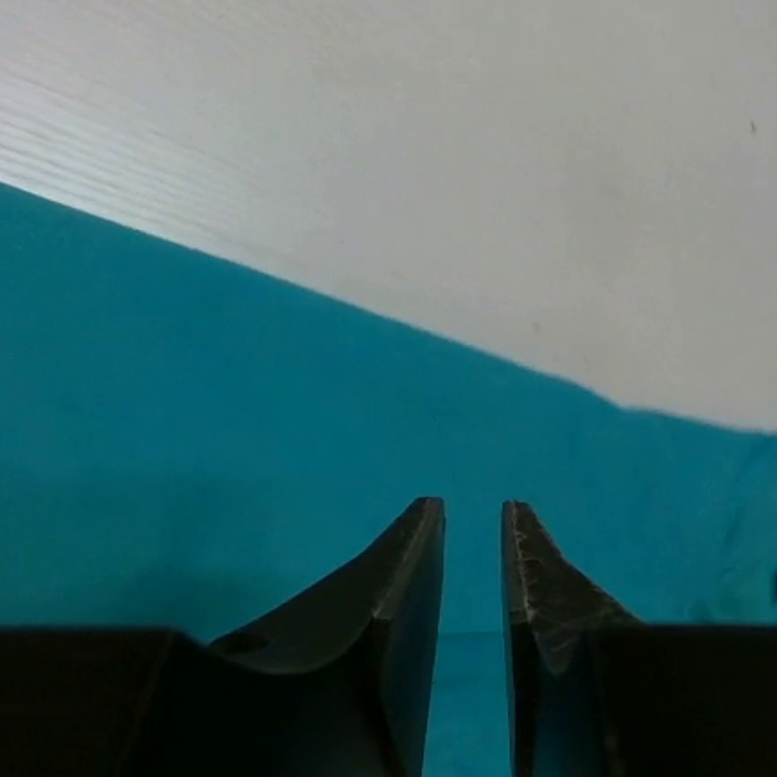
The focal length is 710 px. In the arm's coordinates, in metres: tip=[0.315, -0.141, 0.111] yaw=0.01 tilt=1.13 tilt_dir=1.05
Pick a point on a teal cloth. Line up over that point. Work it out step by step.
Teal cloth: at (176, 431)
Spot straight below the gripper: (245, 493)
Gap right in the picture ~ -0.022 m
Gap up in the picture ~ 0.019 m
Picture right, in the arm's axes = (cos(yaw), sin(yaw)) = (cos(0.01), sin(0.01)) = (1.000, 0.010)
Picture up, in the arm's axes = (-sin(yaw), cos(yaw)) = (-0.010, 1.000)
Move = gap right * picture right + gap up * picture up = -0.022 * (1.000, 0.010) + 0.019 * (-0.010, 1.000) = (-0.022, 0.019) m
New position = tip + move = (0.315, -0.141) + (-0.022, 0.019) = (0.293, -0.122) m
Length of the move = sqrt((-0.022)**2 + 0.019**2) = 0.029 m
Already lined up (within 0.02 m)? 0.029 >= 0.02, so no
